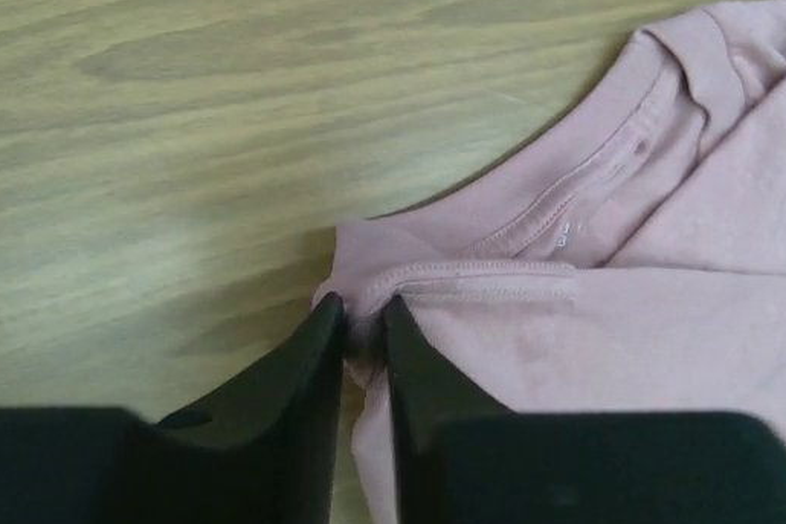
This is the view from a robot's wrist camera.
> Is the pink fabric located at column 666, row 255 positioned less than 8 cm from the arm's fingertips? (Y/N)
N.
